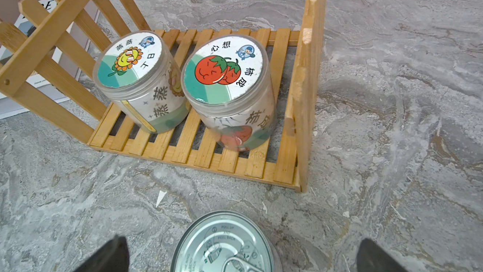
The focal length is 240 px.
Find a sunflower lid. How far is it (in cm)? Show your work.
Location: (130, 59)
Edges: (95, 80), (161, 40)
Size in the image = √((161 − 95)² + (80 − 40)²) = 77 px
Actual size ≈ 7.9 cm
Distance = focal length × actual size ÷ size in the image = 240 × 7.9 ÷ 77 = 24.6 cm
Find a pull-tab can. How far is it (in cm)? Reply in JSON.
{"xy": [225, 266], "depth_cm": 17.1}
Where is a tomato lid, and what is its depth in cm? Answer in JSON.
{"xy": [223, 71], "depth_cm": 22.5}
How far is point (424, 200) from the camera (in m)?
0.23
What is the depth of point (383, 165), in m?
0.26
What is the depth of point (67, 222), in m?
0.31
